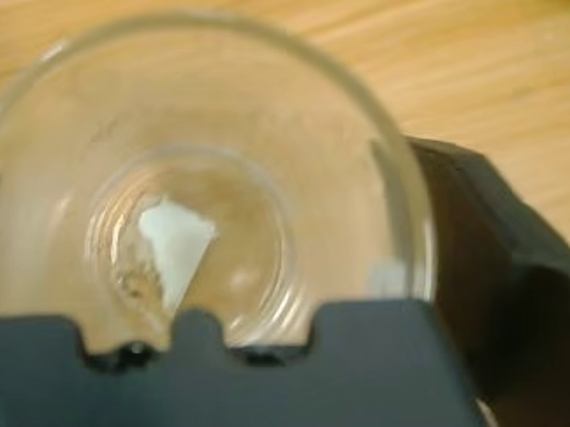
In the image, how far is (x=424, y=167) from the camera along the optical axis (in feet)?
0.356

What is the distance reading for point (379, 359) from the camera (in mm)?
55

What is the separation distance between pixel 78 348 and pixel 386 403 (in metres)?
0.031

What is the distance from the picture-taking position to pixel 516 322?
86 millimetres

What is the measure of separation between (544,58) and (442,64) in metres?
0.032

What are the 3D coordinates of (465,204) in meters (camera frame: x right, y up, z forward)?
(0.030, 0.002, 0.095)

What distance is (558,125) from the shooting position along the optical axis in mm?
178

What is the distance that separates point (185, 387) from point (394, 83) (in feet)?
0.457

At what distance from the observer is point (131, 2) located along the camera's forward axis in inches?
6.20

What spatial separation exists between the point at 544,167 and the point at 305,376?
14.8 centimetres

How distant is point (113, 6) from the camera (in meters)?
0.156

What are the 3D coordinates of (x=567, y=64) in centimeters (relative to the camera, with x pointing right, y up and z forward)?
(8.6, 4.7, 18.0)

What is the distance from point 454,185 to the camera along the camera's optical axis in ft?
0.322

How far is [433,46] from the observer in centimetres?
17.3

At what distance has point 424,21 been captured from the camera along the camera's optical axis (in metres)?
0.173

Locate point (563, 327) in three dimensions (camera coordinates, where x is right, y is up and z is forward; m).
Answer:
(0.038, -0.016, 0.080)

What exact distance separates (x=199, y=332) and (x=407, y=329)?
22 millimetres
